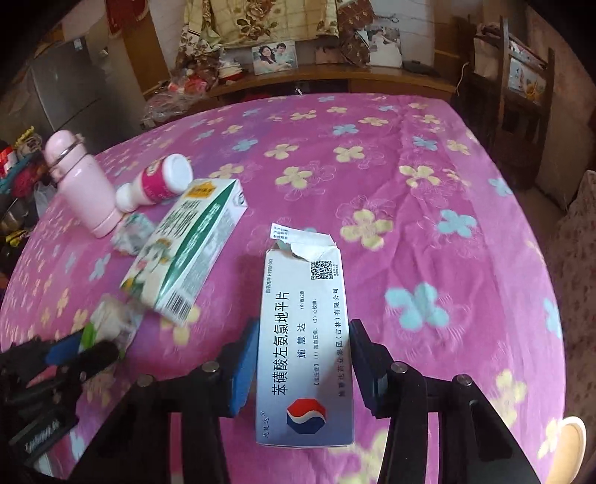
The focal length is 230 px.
- the torn medicine box at (305, 363) camera depth: 10 centimeters
- estimated width of the torn medicine box at (305, 363): 4 centimeters
